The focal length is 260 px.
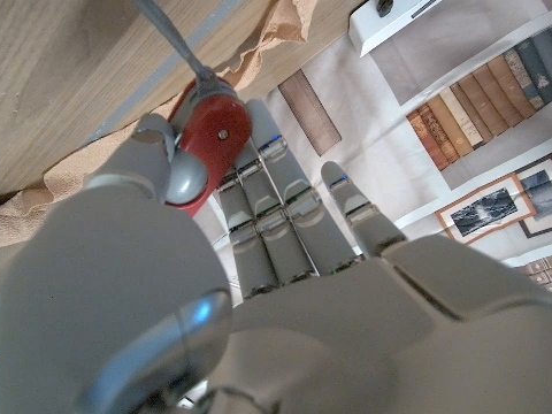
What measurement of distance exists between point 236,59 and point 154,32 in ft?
0.384

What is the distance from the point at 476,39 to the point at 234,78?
0.383 m

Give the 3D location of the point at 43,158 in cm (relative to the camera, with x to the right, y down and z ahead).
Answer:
(-26.7, -5.1, 28.0)

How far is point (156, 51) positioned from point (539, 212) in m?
0.569

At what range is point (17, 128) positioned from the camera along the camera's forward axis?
220 millimetres

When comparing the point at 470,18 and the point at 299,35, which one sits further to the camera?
the point at 470,18

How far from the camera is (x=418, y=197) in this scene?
46.7 centimetres

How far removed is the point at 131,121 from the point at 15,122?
0.118 m

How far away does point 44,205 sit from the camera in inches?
13.72

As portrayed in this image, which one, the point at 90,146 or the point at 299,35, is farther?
the point at 90,146

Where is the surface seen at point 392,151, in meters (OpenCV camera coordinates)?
(0.204, -0.090, 0.465)

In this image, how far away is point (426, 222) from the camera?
469 millimetres

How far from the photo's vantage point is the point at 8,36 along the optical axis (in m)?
0.151

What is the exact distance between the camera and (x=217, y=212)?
585 mm

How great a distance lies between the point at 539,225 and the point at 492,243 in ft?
0.206

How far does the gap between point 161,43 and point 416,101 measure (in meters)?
0.403

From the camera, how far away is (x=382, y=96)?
456 millimetres

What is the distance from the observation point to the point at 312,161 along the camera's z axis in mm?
507

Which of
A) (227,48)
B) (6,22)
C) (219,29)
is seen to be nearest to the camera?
(6,22)

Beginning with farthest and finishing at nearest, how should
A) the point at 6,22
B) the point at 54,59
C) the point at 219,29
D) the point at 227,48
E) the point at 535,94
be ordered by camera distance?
the point at 535,94 > the point at 227,48 > the point at 219,29 > the point at 54,59 > the point at 6,22

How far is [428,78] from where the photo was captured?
43.8 cm

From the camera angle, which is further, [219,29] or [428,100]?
[428,100]

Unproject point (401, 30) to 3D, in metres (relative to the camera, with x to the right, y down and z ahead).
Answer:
(0.204, -0.265, 0.437)
